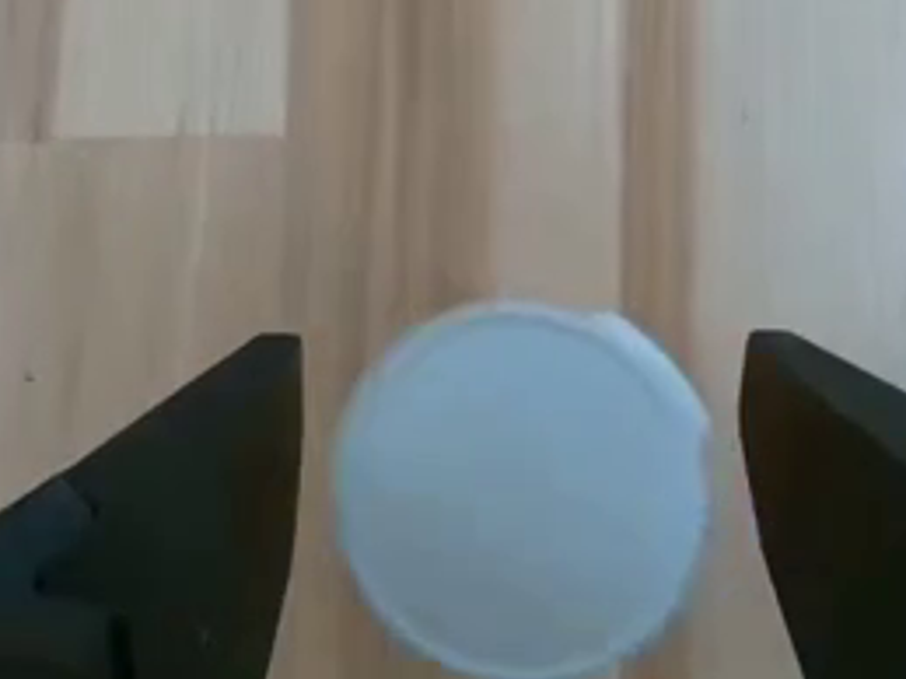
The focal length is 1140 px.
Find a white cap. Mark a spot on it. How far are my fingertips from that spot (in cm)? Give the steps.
Where the fingertips would meet: at (502, 371), depth: about 10.9 cm
White cap: at (519, 435), depth: about 8.5 cm
Ahead = object depth - fingertip depth = 8.5 - 10.9 = -2.4 cm
Right of the fingertips: about -0.1 cm
Down from the fingertips: about 0.1 cm
Total distance = sqrt(ahead^2 + right^2 + down^2) = sqrt((-2.4)^2 + (-0.1)^2 + 0.1^2) = 2.4 cm
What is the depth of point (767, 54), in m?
0.140
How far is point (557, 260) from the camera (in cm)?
14.2
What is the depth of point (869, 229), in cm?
13.5
